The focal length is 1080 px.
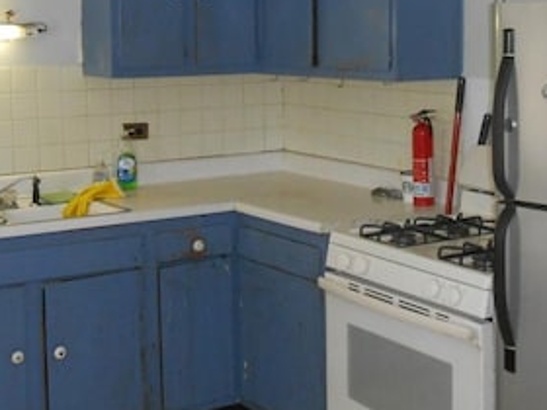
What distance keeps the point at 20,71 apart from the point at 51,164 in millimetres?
417

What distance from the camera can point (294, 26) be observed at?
14.6 ft

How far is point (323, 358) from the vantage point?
3.94 m

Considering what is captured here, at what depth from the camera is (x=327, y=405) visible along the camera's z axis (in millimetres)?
3857

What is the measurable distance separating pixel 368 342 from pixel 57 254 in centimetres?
123

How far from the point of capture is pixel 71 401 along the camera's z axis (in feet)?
13.6

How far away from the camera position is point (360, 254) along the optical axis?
3.57 meters

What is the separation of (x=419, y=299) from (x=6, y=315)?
1.55 metres

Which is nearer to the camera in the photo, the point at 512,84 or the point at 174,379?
the point at 512,84

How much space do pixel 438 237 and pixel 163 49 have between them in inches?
60.0

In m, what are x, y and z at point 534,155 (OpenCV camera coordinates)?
(0.69, -0.13, 2.86)

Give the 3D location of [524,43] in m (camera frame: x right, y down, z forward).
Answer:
(0.67, -0.43, 2.86)

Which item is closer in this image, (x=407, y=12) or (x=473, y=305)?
(x=473, y=305)

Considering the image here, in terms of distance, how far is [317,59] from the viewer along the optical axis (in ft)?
14.3

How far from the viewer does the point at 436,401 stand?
10.8 ft

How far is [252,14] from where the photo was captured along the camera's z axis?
4666 mm

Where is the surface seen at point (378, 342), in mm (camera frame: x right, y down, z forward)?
(333, 435, 3501)

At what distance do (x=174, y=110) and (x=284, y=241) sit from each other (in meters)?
1.06

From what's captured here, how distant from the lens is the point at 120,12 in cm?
433

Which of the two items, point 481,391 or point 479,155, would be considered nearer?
point 481,391

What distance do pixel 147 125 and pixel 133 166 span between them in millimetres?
228
